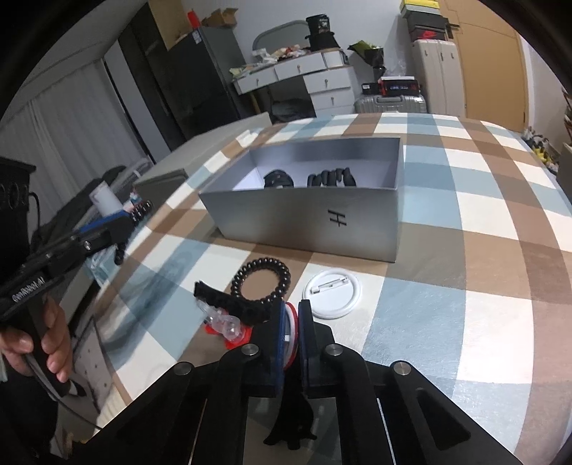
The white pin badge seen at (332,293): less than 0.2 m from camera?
Yes.
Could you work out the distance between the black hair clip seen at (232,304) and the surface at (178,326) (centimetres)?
~7 cm.
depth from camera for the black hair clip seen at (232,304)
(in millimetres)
~152 mm.
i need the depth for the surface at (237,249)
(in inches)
~9 in.
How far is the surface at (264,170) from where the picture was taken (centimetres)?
~27 cm.
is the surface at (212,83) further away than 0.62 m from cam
Yes.
